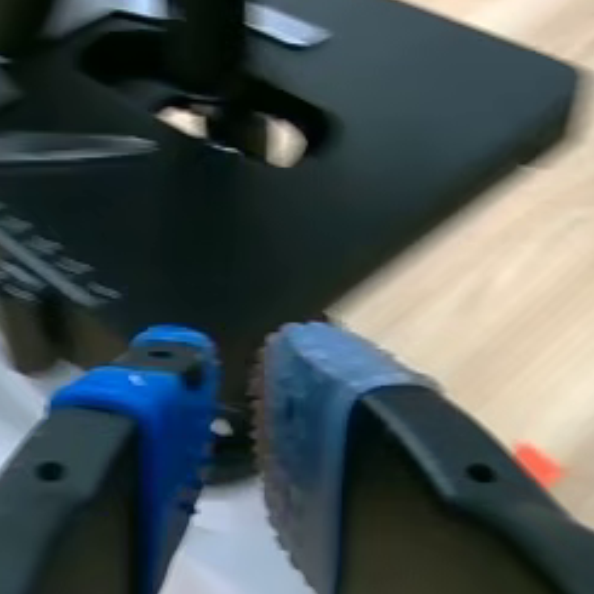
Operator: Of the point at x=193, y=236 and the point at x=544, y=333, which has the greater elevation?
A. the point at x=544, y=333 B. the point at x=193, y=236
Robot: B. the point at x=193, y=236
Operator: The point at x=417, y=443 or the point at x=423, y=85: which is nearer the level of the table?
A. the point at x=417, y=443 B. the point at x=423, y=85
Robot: B. the point at x=423, y=85
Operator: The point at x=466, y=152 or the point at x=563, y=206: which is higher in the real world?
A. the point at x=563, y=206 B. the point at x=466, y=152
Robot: B. the point at x=466, y=152
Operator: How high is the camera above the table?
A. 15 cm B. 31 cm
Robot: B. 31 cm
